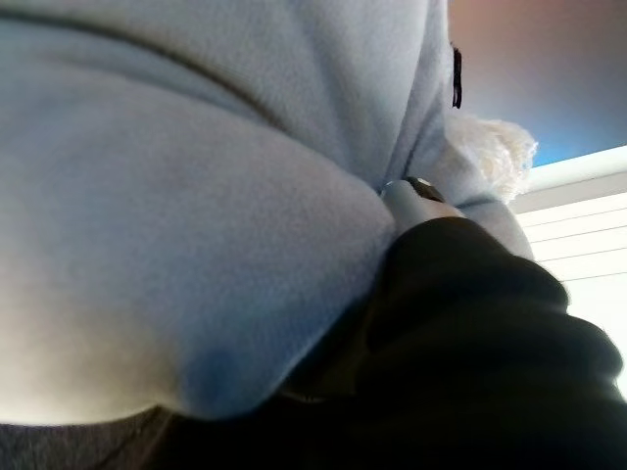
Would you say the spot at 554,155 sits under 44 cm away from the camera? no
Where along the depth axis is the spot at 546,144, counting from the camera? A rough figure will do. approximately 56 cm
